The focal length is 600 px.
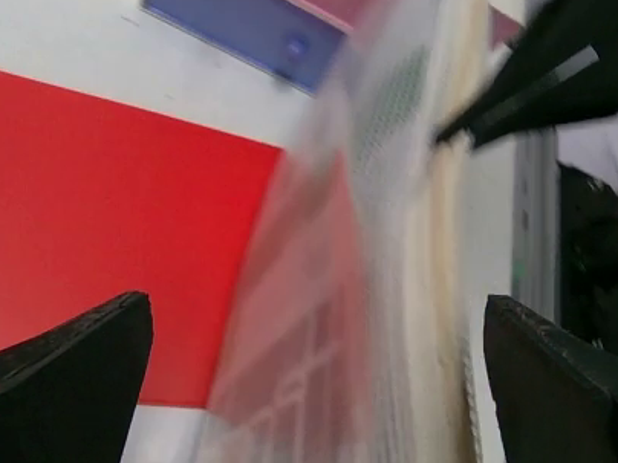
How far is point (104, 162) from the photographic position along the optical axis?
393 mm

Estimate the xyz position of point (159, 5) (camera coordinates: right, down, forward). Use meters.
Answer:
(-0.110, -0.168, 0.451)

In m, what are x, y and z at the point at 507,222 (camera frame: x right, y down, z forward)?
(0.184, -0.008, 0.548)

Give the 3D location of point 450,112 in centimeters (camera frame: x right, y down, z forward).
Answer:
(4.6, -3.8, 19.2)

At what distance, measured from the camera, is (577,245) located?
1.829ft

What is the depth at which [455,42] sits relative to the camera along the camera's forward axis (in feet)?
0.67

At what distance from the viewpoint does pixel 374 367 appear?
145 millimetres

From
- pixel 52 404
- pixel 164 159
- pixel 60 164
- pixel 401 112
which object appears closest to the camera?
pixel 52 404

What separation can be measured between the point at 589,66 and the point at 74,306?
294 millimetres

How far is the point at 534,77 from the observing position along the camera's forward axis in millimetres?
176

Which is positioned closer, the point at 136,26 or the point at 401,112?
the point at 401,112

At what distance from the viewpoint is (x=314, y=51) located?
0.45 m

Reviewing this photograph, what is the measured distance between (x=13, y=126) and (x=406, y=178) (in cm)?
29.5

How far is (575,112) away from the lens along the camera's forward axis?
8.00 inches

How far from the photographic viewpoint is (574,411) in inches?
3.50

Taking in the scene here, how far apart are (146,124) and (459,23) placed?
0.27 m

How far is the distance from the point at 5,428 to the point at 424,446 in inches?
3.13

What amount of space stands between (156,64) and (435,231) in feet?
1.11

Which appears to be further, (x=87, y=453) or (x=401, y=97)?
(x=401, y=97)

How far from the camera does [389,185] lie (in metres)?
0.18

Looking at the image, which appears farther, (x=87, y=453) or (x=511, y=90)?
(x=511, y=90)

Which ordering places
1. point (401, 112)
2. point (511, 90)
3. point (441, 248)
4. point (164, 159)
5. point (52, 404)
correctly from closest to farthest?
1. point (52, 404)
2. point (441, 248)
3. point (511, 90)
4. point (401, 112)
5. point (164, 159)

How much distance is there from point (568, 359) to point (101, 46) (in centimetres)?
41.0
